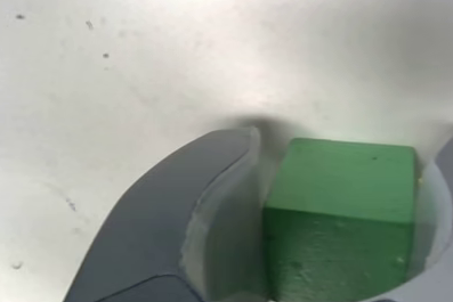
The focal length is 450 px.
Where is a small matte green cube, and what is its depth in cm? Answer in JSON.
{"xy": [340, 206], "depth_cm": 11.9}
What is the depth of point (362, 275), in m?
0.122
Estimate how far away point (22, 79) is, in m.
0.172
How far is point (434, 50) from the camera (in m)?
0.124
